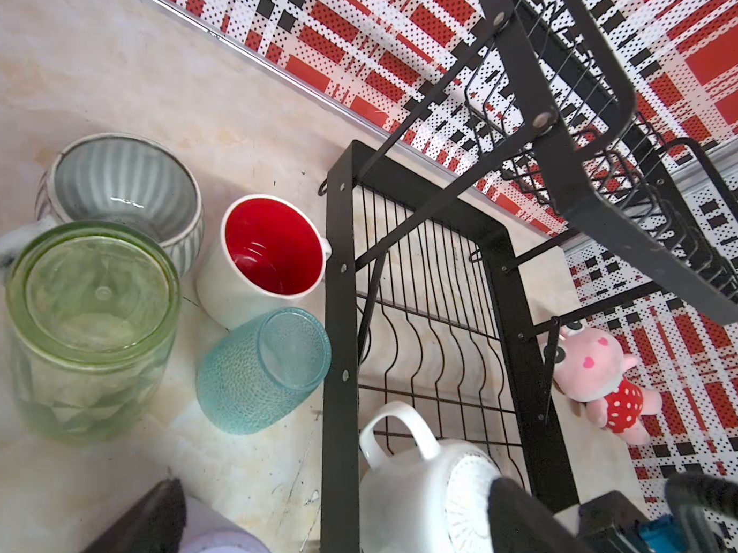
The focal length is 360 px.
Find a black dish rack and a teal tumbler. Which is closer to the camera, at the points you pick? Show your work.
Black dish rack: pixel (430, 326), depth ≈ 42.6 cm
Teal tumbler: pixel (258, 375), depth ≈ 21.8 cm
Compare the depths: 21.8 < 42.6
Closer to the camera: teal tumbler
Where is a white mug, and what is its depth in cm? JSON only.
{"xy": [426, 540], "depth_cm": 21.3}
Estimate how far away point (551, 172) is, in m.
0.189
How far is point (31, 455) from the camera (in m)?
0.215
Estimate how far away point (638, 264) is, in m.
0.221
